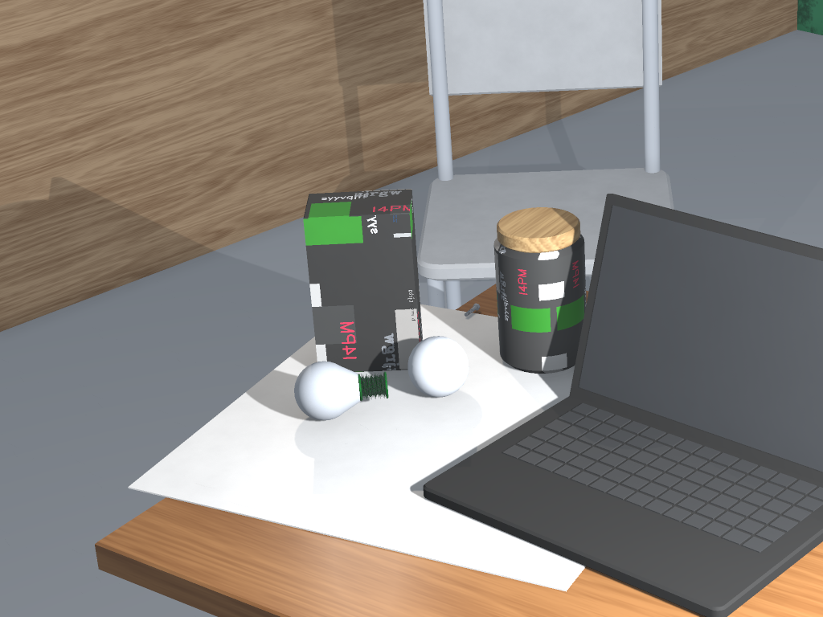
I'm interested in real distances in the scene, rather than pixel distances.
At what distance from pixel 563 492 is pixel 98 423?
2292 millimetres

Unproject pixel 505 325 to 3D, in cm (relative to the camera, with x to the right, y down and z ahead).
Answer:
(8.9, 1.6, 181.4)

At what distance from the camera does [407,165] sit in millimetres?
4841

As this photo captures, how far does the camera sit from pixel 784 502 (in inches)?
61.46

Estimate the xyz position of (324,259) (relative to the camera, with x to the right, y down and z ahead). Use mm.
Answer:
(-81, -46, 1800)

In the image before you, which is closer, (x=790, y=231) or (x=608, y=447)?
(x=608, y=447)

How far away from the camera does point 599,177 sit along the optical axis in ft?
11.54

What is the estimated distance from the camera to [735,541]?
1.51m

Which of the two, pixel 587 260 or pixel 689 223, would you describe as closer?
pixel 689 223

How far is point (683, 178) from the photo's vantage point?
472.0 cm

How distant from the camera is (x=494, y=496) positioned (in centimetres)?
160.1

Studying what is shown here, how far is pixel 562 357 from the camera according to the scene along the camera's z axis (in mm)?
1811

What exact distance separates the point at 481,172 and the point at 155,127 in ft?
3.05

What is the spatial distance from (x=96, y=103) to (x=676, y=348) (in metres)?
2.71

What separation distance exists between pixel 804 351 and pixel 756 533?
16.6cm

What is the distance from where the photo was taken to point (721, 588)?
145.6cm

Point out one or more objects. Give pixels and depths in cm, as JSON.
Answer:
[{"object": "bulb", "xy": [334, 390], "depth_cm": 173.6}, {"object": "ball", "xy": [438, 366], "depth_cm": 175.8}]

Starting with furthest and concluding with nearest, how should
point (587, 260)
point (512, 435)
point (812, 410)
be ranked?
point (587, 260), point (512, 435), point (812, 410)
